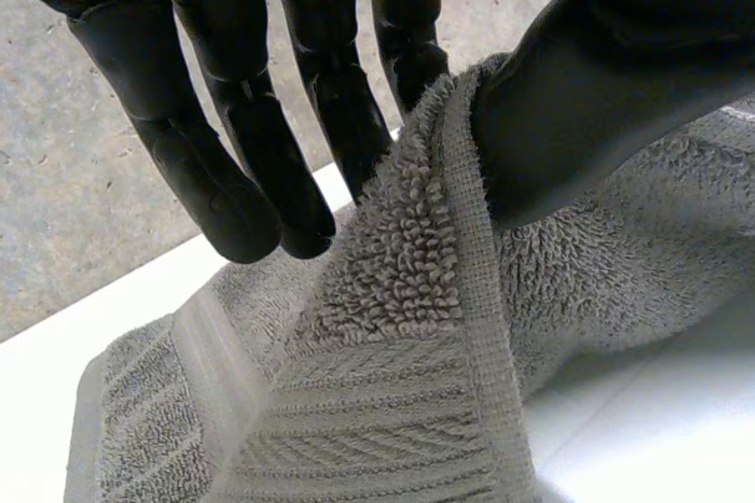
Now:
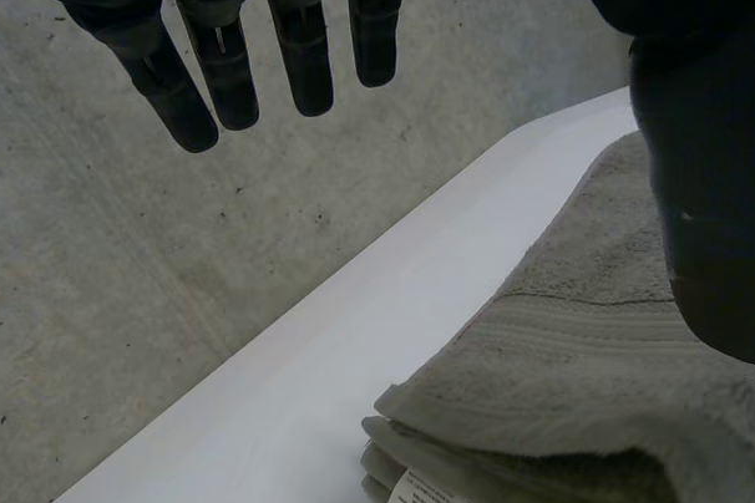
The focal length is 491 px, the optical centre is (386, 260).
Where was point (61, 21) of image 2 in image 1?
out of view
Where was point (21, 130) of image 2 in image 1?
out of view
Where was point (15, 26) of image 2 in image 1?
out of view
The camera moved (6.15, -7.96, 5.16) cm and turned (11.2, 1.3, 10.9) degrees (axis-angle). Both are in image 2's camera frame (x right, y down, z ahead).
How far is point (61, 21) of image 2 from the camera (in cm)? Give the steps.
Match in image 1: out of view, so can't triangulate
Estimated depth ≈ 53.3 cm
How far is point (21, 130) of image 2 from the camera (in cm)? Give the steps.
Match in image 1: out of view, so can't triangulate
Estimated depth ≈ 51.1 cm
